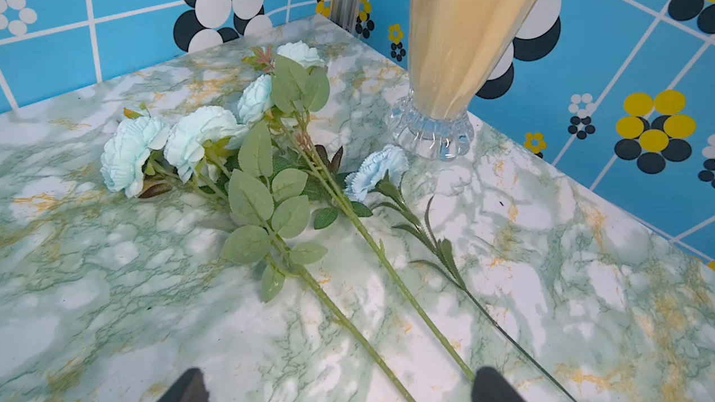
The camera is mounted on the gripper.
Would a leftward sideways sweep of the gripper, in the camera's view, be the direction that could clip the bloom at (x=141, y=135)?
yes
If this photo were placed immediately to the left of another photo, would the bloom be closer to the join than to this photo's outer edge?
no
